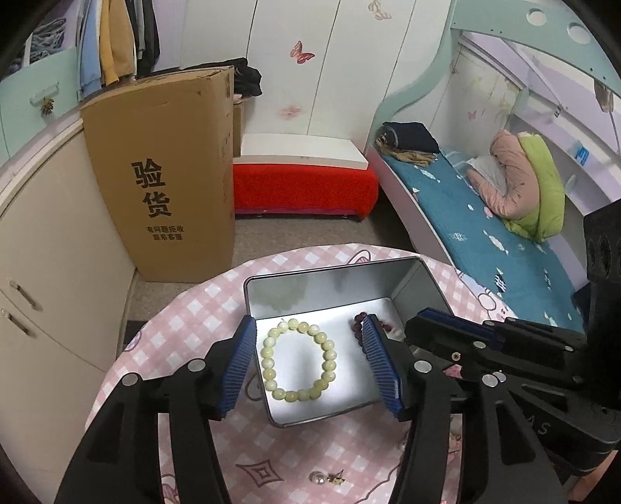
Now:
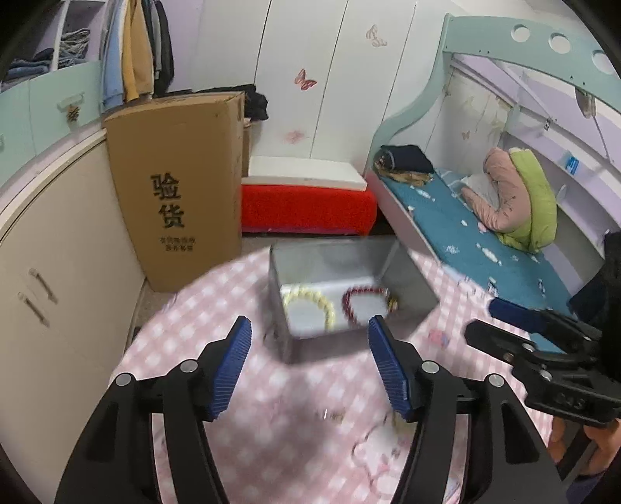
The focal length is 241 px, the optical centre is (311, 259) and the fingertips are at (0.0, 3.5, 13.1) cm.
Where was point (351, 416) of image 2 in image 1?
[352, 476]
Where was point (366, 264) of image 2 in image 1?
[375, 285]
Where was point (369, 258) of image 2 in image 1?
[380, 278]
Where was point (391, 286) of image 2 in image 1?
[405, 313]
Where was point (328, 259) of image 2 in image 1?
[327, 281]
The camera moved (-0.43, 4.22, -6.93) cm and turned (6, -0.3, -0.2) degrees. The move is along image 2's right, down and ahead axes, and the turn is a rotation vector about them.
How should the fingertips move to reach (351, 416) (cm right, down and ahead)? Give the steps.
Match in image 1: (352, 476)
Lens distortion: too large to triangulate
Depth ≈ 17.9 cm
Right of the camera ≈ 3.6 cm
Down from the camera ≈ 14.0 cm
From the fingertips = (right, down, depth) - fingertips = (3.6, 14.0, 17.9) - (0.0, 3.5, 13.1) = (3.6, 10.5, 4.8) cm
Between the fingers? no
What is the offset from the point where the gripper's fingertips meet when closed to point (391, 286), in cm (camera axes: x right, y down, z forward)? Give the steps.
Match in image 1: (405, 313)
Lens distortion: small
Corrected for the turn = (405, 313) rotated by (-6, 0.3, 0.2) degrees = (409, 341)
Parallax in y = 341 - 286 = 55 px
Pixels from centre = 341 - 259 = 82 px
Depth = (focal length * move down - pixels from centre * move ahead) / parallax = (241 * 4.22 - 82 * (-6.93)) / 55 = (1017.02 - (-568.26)) / 55 = 1585.28 / 55 = 28.8 cm
Right of the camera ≈ 10.0 cm
Down from the camera ≈ 3.4 cm
From the fingertips = (right, down, depth) - fingertips = (10.0, 3.4, 28.8) - (0.0, 3.5, 13.1) = (10.0, -0.1, 15.7) cm
Between the fingers? no
